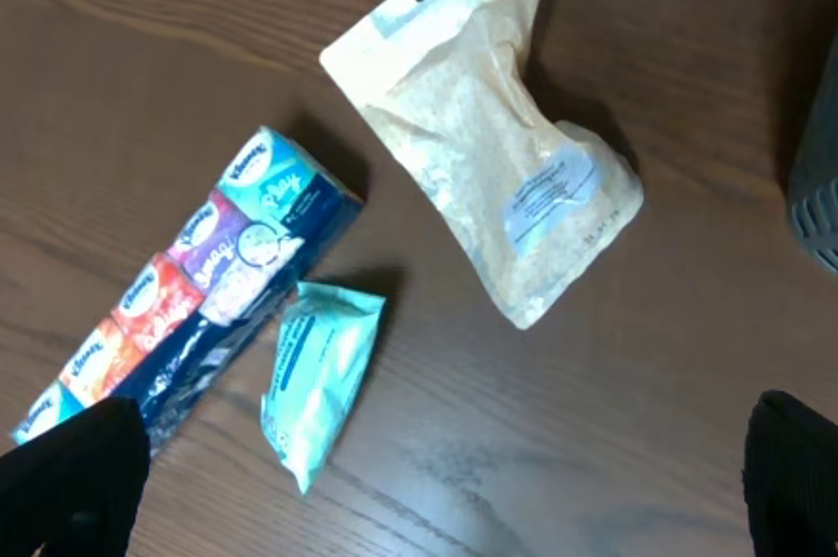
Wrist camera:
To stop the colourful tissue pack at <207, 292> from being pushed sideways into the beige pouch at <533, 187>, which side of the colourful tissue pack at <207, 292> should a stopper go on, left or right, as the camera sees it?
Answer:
right
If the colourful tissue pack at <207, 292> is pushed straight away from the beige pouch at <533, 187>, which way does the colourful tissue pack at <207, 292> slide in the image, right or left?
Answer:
left
